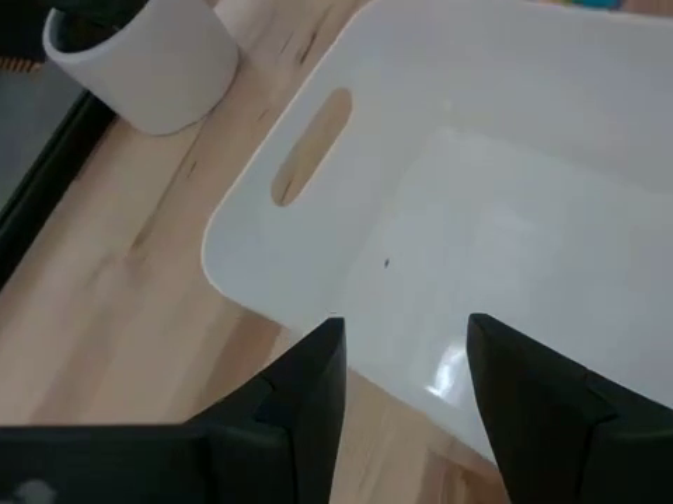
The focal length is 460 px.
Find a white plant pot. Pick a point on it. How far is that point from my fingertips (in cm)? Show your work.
Where the fingertips would meet: at (405, 336), depth ≈ 11.0 cm
White plant pot: at (150, 63), depth ≈ 27.7 cm
Forward = object depth - fingertip depth = 27.7 - 11.0 = 16.7 cm
Right of the fingertips ≈ -14.1 cm
Down from the fingertips ≈ -13.8 cm
Distance = sqrt(forward^2 + right^2 + down^2) = sqrt(16.7^2 + (-14.1)^2 + (-13.8)^2) = 25.8 cm
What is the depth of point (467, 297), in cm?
20.3
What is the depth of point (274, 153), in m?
0.175
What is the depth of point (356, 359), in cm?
20.8
